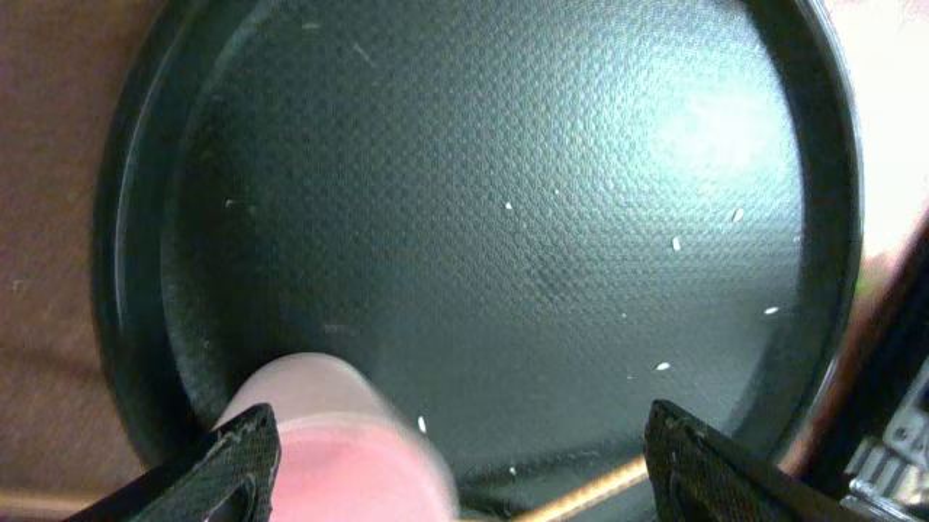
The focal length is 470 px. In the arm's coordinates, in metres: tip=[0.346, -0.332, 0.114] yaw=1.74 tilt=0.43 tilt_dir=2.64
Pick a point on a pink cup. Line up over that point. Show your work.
Pink cup: pixel (363, 473)
Where the gripper would land: (390, 305)
Offset right in the picture ≈ -0.017 m
Offset up in the picture ≈ -0.031 m
Picture right, in the arm's axes = (cos(yaw), sin(yaw)) = (cos(1.74), sin(1.74)) = (-0.168, 0.986)
Picture up, in the arm's axes = (-sin(yaw), cos(yaw)) = (-0.986, -0.168)
Move = offset right × picture right + offset up × picture up = -0.017 × (-0.168, 0.986) + (-0.031) × (-0.986, -0.168) = (0.033, -0.012) m
Goal = tip + move = (0.346, -0.332) + (0.033, -0.012) = (0.379, -0.344) m
Distance to move = √(0.033² + (-0.012)²) = 0.035 m
Lined up before moving (within 0.02 m)? 0.035 ≥ 0.02, so no
